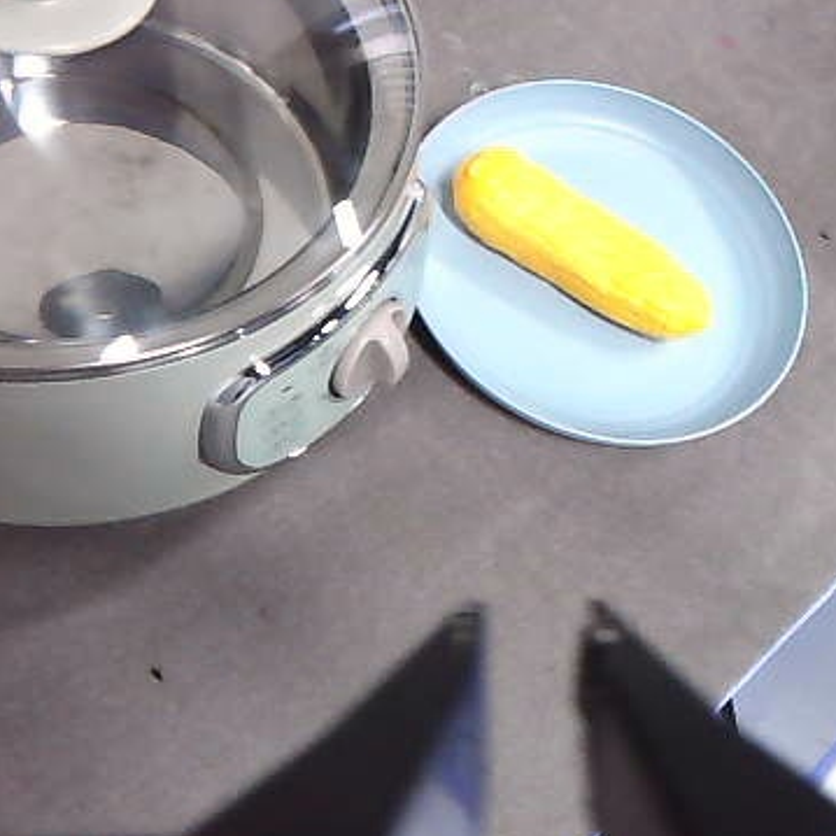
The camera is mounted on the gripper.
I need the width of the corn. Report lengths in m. 0.042 m
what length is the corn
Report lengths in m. 0.135 m
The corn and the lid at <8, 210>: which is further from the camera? the corn
